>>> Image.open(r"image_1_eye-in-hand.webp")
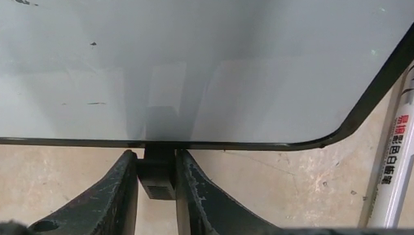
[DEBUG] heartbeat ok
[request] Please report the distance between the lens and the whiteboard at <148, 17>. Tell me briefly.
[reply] The whiteboard at <148, 17> is at a depth of 7.9 cm.
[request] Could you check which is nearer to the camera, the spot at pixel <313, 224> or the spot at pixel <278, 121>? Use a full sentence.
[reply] From the camera's viewpoint, the closer of the spot at pixel <313, 224> and the spot at pixel <278, 121> is the spot at pixel <278, 121>.
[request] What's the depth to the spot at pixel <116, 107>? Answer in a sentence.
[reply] The distance from the camera to the spot at pixel <116, 107> comes out to 11.4 cm.
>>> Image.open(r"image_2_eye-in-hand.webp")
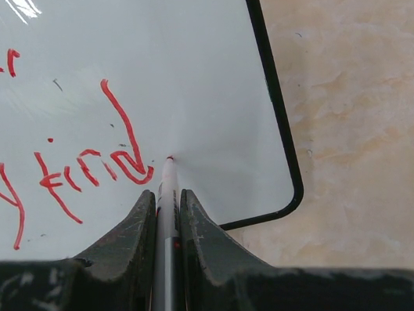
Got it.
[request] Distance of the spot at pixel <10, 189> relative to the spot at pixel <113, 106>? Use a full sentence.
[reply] Measured in 3D, the distance from the spot at pixel <113, 106> to the spot at pixel <10, 189> is 9.7 cm.
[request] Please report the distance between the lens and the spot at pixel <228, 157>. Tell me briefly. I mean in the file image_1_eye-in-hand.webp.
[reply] The spot at pixel <228, 157> sits 16.6 cm from the camera.
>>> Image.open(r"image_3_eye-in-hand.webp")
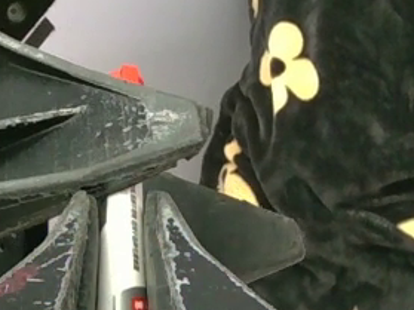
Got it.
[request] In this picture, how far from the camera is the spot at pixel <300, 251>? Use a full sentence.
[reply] From where the picture was taken, the spot at pixel <300, 251> is about 19.0 cm away.
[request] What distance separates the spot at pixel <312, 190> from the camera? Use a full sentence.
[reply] Measured from the camera, the spot at pixel <312, 190> is 63.1 cm away.
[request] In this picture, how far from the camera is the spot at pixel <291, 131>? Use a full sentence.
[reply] From the lens, the spot at pixel <291, 131> is about 64.5 cm away.
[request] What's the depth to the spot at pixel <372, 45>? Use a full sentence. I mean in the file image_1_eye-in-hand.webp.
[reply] From the lens, the spot at pixel <372, 45> is about 8.7 cm away.
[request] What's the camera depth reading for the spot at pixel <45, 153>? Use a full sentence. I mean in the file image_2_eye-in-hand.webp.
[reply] Relative to the camera, the spot at pixel <45, 153> sits at a depth of 19.7 cm.
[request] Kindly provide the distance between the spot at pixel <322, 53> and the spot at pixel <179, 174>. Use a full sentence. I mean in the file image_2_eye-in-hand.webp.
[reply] The real-world distance between the spot at pixel <322, 53> and the spot at pixel <179, 174> is approximately 17.0 cm.
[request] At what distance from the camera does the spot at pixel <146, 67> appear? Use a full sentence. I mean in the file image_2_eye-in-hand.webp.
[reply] As far as I can tell, the spot at pixel <146, 67> is 17.0 cm from the camera.
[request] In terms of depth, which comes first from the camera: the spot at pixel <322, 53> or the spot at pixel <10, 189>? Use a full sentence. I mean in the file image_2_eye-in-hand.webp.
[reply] Of the spot at pixel <322, 53> and the spot at pixel <10, 189>, the camera is closer to the spot at pixel <10, 189>.
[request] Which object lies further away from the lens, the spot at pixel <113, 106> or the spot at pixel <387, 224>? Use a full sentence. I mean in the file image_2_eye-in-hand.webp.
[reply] Between the spot at pixel <113, 106> and the spot at pixel <387, 224>, the object deeper in the scene is the spot at pixel <387, 224>.
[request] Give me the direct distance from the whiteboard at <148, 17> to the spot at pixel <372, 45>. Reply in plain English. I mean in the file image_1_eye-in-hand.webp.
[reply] Straight-line distance, the whiteboard at <148, 17> to the spot at pixel <372, 45>: 5.3 cm.
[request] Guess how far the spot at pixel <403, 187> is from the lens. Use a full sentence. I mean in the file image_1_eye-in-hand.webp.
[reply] Measured from the camera, the spot at pixel <403, 187> is 15.4 cm away.
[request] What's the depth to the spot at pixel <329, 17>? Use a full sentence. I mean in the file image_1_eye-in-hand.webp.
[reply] The scene depth at the spot at pixel <329, 17> is 7.9 cm.
